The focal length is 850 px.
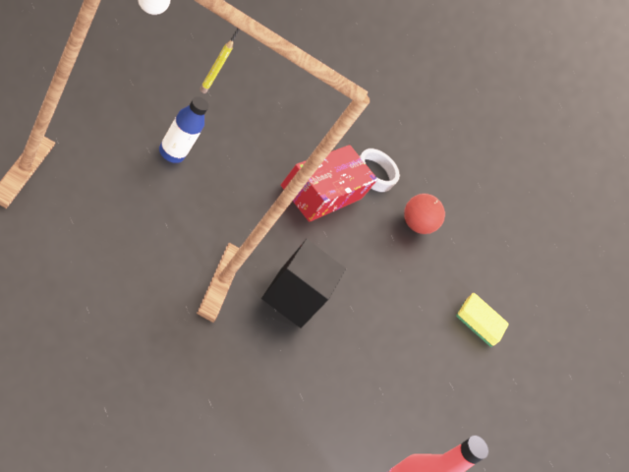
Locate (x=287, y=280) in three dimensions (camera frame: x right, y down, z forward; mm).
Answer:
(-44, 72, 1375)

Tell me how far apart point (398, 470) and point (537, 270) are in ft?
2.79

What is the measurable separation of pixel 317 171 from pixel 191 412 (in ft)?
1.79

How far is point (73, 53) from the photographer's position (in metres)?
1.15

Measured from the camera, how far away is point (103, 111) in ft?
4.90

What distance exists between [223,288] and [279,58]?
661mm

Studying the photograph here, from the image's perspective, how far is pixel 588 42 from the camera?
8.888ft

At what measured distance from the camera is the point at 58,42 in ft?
5.04

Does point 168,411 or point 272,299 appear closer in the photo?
point 168,411

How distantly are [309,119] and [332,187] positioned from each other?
0.809 ft

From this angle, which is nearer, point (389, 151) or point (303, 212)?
point (303, 212)

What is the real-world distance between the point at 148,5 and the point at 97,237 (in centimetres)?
42.1

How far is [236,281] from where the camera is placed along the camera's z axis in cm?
141.9

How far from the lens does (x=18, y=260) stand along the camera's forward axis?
4.058ft

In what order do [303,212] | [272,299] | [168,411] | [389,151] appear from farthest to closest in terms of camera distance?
1. [389,151]
2. [303,212]
3. [272,299]
4. [168,411]

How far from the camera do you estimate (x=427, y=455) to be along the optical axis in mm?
1121

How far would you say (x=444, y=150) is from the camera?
195.2cm

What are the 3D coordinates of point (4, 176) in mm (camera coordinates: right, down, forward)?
(-472, -91, 1297)

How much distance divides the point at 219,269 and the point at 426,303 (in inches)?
17.10

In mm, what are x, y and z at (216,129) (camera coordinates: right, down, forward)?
(-185, -201, 1612)

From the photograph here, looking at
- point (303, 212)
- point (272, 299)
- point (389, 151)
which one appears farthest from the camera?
point (389, 151)

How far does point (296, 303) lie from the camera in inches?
55.02
